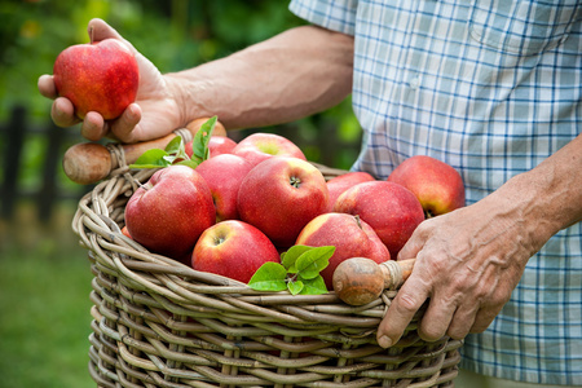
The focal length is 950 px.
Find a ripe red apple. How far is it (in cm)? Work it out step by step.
Location: (171, 211)
Edges: (142, 245), (199, 175)
Size in the image = √((199 - 142)² + (245 - 175)²) = 90 px
True size ≈ 7.7 cm
Depth = focal length · true size / size in the image = 950 · 7.7 / 90 = 81.3 cm
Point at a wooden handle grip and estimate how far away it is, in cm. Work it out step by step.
Location: (102, 161)
Edges: (65, 170), (221, 124)
Size in the image = √((221 - 65)² + (170 - 124)²) = 163 px
True size ≈ 15.9 cm
Depth = focal length · true size / size in the image = 950 · 15.9 / 163 = 92.7 cm
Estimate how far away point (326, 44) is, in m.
1.137
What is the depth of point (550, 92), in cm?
93.8
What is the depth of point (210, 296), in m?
0.741
